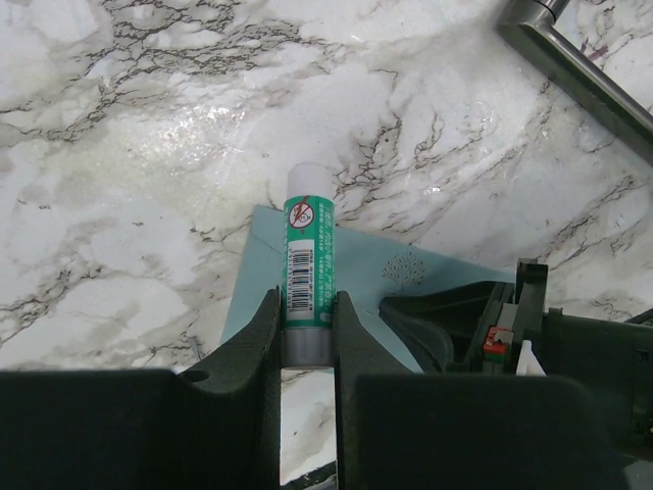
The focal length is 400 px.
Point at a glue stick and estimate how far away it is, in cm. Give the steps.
Pixel: (309, 285)
Edge pixels: (308, 163), (308, 368)
Size in pixels = 368 − 163 = 205 px
Actual size ≈ 7.3 cm
Distance = focal length × actual size ÷ size in pixels = 400 × 7.3 ÷ 205 = 14.2 cm
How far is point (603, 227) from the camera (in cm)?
29.1
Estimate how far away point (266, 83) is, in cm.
23.3
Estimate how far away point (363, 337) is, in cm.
9.9
